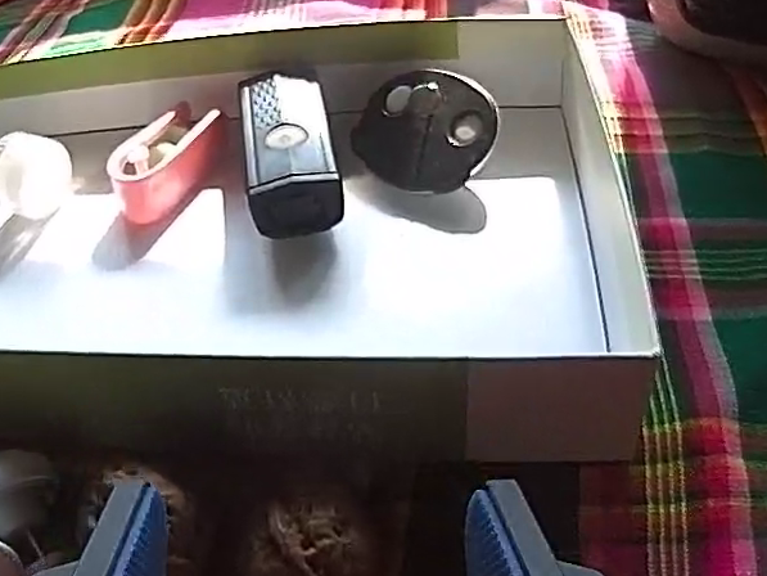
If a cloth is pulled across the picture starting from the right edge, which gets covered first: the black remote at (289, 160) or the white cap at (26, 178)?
the black remote
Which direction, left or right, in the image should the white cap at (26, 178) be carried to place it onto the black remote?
right
